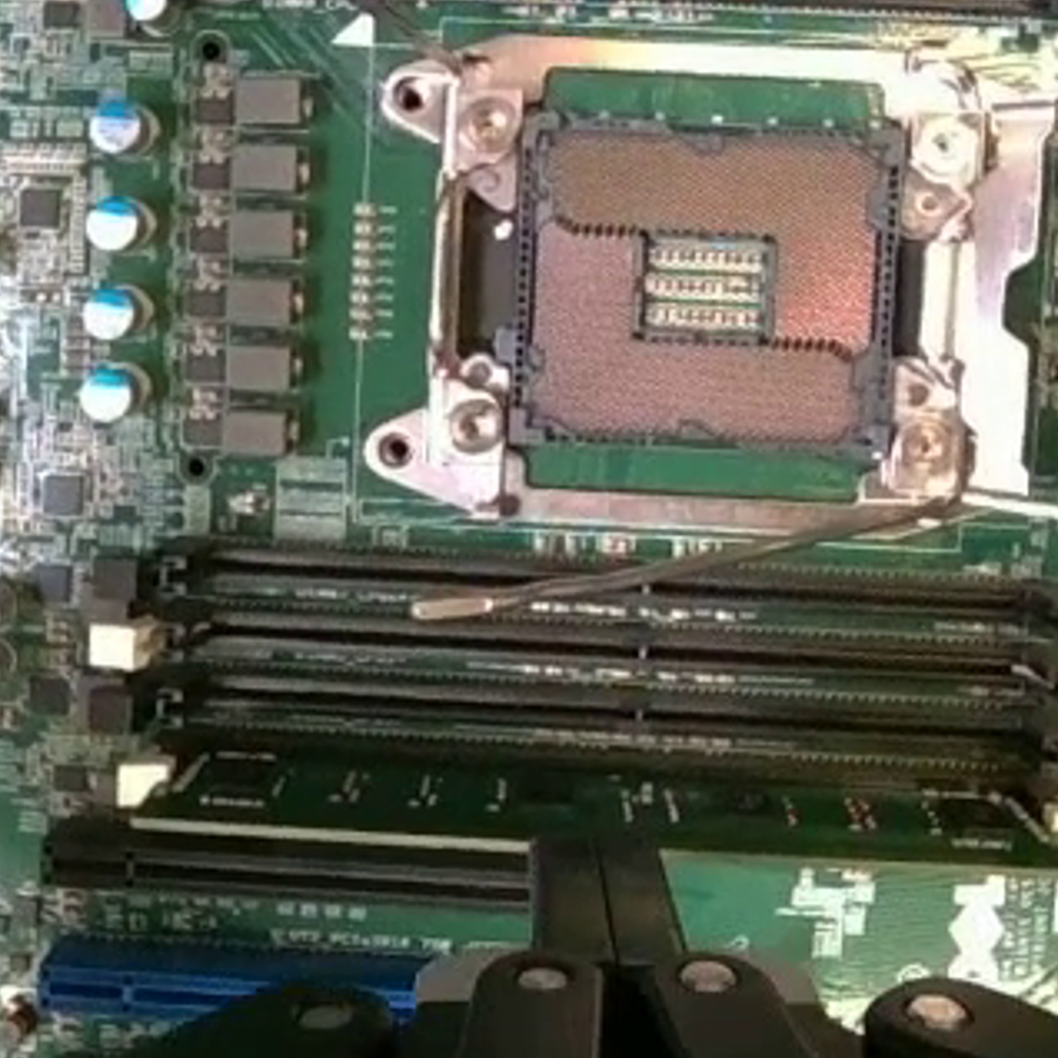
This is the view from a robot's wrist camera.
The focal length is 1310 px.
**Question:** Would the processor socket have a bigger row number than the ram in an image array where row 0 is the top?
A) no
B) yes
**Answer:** A

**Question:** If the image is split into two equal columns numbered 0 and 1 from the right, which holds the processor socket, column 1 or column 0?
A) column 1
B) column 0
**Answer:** B

